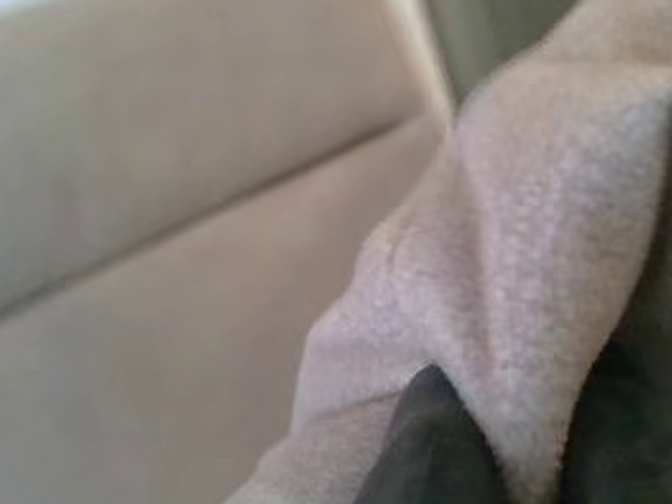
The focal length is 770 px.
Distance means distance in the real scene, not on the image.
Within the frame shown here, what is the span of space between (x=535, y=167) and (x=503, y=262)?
0.41 inches

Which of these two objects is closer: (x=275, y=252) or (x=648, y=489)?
(x=648, y=489)

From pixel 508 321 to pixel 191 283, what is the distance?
0.548m

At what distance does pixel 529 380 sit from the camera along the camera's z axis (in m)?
0.069

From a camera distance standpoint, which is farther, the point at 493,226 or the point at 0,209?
the point at 0,209

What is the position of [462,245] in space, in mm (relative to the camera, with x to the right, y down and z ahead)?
(14, -1, 81)

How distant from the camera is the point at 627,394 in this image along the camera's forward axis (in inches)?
2.72

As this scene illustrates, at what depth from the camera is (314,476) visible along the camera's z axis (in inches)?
4.01

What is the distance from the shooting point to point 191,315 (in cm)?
59.8

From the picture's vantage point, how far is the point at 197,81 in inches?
24.40

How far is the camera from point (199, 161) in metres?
0.618

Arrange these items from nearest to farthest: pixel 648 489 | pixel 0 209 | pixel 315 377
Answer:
pixel 648 489
pixel 315 377
pixel 0 209

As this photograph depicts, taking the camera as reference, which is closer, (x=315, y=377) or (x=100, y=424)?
(x=315, y=377)

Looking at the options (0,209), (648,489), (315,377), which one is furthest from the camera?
(0,209)

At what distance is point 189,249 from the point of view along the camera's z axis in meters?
0.611

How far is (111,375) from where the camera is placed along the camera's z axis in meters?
0.572

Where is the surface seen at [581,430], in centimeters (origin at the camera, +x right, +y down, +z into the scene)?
(2.2, 1.6, 6.8)

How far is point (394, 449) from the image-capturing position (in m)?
0.069

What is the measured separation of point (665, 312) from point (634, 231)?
0.053ft

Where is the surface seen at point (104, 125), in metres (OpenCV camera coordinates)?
(-0.168, -0.092, 0.590)

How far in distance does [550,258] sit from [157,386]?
1.768 ft

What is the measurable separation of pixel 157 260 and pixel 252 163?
110 mm

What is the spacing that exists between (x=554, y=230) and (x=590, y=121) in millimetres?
12
